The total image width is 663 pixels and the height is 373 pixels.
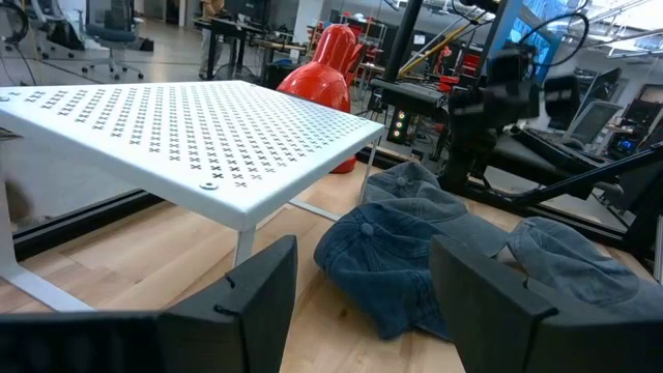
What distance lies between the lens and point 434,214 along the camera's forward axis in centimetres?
45.5

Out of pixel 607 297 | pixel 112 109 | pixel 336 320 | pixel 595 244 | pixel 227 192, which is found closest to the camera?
pixel 227 192

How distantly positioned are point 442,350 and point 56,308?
0.339 meters

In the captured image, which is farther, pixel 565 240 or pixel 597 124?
pixel 597 124

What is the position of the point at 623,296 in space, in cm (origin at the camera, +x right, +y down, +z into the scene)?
(36.1, 13.4, 41.4)

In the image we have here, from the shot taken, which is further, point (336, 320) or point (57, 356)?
point (336, 320)

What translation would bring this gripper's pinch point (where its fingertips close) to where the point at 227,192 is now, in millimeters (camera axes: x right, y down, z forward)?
(-67, -18, 69)

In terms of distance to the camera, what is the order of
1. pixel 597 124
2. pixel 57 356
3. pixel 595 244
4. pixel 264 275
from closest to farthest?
pixel 57 356
pixel 264 275
pixel 595 244
pixel 597 124

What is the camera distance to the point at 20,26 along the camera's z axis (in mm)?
3214

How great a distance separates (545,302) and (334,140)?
0.853ft

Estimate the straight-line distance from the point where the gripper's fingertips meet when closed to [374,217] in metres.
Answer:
0.313

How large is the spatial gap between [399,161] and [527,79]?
0.354 metres

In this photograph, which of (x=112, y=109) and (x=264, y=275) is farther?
(x=112, y=109)

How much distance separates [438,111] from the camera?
100.9 centimetres

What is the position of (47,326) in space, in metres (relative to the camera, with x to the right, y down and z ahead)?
(-0.030, 0.015, 0.035)

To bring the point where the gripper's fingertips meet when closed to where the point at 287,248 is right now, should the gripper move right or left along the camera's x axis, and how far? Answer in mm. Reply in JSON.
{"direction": "left", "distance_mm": 23}

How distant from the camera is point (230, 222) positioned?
172mm

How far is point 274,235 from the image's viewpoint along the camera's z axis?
43.9cm

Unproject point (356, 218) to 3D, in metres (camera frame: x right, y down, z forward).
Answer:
(0.027, 0.034, 0.399)

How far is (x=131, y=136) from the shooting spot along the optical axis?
0.216 metres

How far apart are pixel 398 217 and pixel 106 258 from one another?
331 mm

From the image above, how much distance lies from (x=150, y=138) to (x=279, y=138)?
3.84 inches

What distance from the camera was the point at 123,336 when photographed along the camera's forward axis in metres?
0.035

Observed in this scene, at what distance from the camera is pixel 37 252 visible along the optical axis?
12.64 inches

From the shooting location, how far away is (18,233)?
0.317 m

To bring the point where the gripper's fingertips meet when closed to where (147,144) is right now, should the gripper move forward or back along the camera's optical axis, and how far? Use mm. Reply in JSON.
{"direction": "forward", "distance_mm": 100}

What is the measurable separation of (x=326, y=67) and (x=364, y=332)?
0.391m
